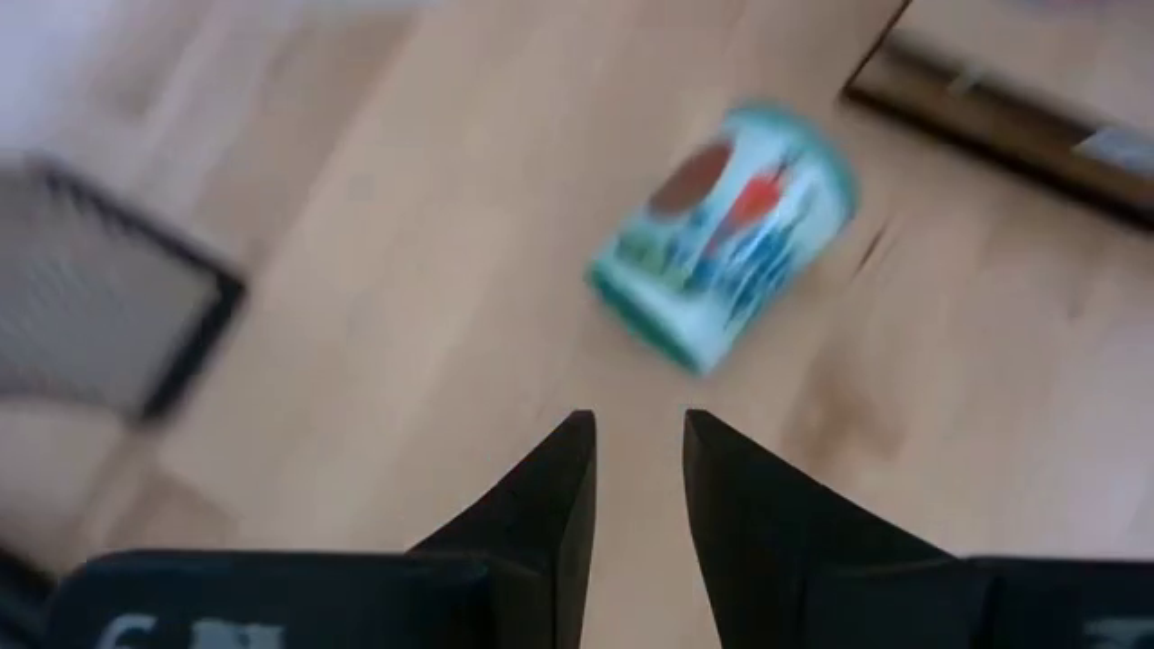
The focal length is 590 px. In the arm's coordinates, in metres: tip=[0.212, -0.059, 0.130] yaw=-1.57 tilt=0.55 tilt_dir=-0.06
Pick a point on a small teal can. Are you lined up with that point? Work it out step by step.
Small teal can: pixel (751, 208)
Spot straight below the gripper: (595, 442)
Gap right in the image ≈ 0.049 m
Gap up in the image ≈ 0.078 m
Image right, in the arm's axes = (cos(yaw), sin(yaw)) = (cos(-1.57), sin(-1.57)) = (0.001, -1.000)
Image up, in the arm's axes = (-sin(yaw), cos(yaw)) = (1.000, 0.001)
Move = gap right · image right + gap up · image up = 0.049 · (0.001, -1.000) + 0.078 · (1.000, 0.001) = (0.078, -0.049) m
Goal = tip + move = (0.212, -0.059) + (0.078, -0.049) = (0.290, -0.108) m
Distance to move = √(0.078² + (-0.049)²) = 0.092 m
Lined up (within 0.02 m)? 0.092 ≥ 0.02, so no
